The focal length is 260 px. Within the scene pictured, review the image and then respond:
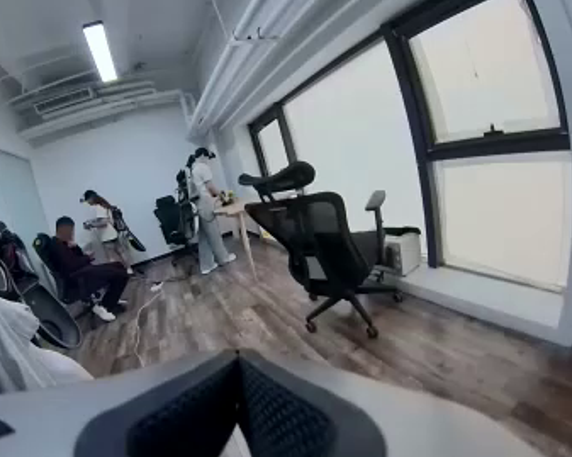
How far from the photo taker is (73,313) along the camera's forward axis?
219.4 centimetres

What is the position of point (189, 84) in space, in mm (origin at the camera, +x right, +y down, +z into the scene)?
(-1573, -2480, 3782)

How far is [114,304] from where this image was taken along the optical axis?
7.406 ft

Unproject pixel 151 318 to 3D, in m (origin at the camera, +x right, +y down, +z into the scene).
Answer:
(-1.224, 0.854, 2.093)

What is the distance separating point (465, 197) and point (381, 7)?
1.231m

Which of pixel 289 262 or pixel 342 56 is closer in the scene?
pixel 289 262

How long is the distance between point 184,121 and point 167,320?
3.438m

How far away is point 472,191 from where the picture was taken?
144.9cm

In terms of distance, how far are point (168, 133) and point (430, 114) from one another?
389.1 centimetres

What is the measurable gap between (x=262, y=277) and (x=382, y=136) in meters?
1.678

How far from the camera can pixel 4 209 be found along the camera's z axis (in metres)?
1.877

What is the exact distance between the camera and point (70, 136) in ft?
10.186

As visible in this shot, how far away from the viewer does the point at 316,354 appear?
1361 millimetres

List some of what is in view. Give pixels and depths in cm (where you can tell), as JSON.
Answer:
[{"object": "garment", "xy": [4, 340]}, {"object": "chair", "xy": [326, 240], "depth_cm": 123.0}]

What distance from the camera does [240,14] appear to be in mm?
2009

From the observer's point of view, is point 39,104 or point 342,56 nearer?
point 342,56

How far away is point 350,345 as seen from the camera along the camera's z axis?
137.3cm

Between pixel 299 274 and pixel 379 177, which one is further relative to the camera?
pixel 379 177
